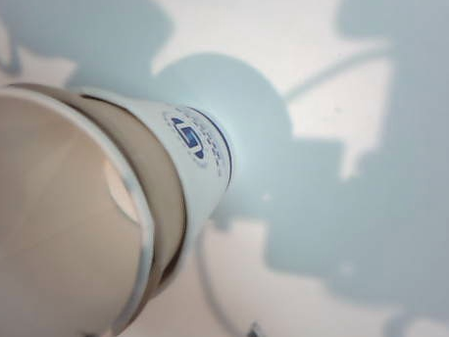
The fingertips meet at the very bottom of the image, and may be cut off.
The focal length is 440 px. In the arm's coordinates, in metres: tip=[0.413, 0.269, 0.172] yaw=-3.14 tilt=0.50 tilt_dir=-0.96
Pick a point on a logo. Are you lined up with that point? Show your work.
Logo: at (193, 137)
Spot straight below the gripper: (278, 206)
Gap right in the image ≈ -0.020 m
Gap up in the image ≈ 0.036 m
Image right, in the arm's axes = (cos(yaw), sin(yaw)) = (cos(-3.14), sin(-3.14)) = (-1.000, -0.002)
Image up, in the arm's axes = (-sin(yaw), cos(yaw)) = (0.002, -1.000)
Move = gap right × image right + gap up × image up = -0.020 × (-1.000, -0.002) + 0.036 × (0.002, -1.000) = (0.020, -0.036) m
Target = tip + move = (0.413, 0.269) + (0.020, -0.036) = (0.433, 0.233) m
Distance to move = √(0.020² + (-0.036)²) = 0.041 m
Lined up (within 0.02 m)? 0.041 ≥ 0.02, so no
